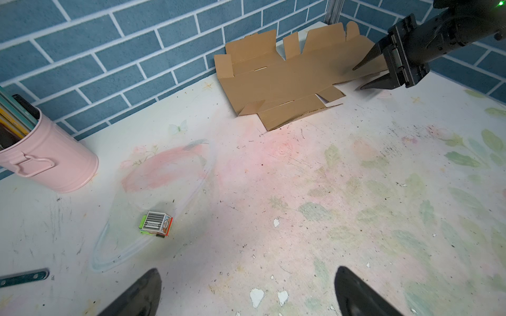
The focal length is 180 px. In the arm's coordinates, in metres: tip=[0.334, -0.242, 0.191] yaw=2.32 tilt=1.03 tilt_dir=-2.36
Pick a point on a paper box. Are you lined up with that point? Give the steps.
Paper box: pixel (273, 87)
Spot straight below the gripper: (249, 286)
Error right in the picture: about 0.067 m
Error up in the picture: about 0.409 m
Picture right, in the arm's axes = (cos(yaw), sin(yaw)) = (cos(2.32), sin(2.32)) = (-0.681, 0.732)
Picture up, in the arm's axes = (-sin(yaw), cos(yaw)) = (-0.732, -0.681)
Move = error right * picture right + error up * picture up = 0.067 * (-0.681, 0.732) + 0.409 * (-0.732, -0.681) = (-0.345, -0.229) m
Goal = tip + move = (0.334, -0.242) + (-0.345, -0.229) = (-0.011, -0.471) m
Length of the move = sqrt((-0.345)^2 + (-0.229)^2) = 0.414 m
Lined up (within 0.02 m)? 0.414 >= 0.02, so no
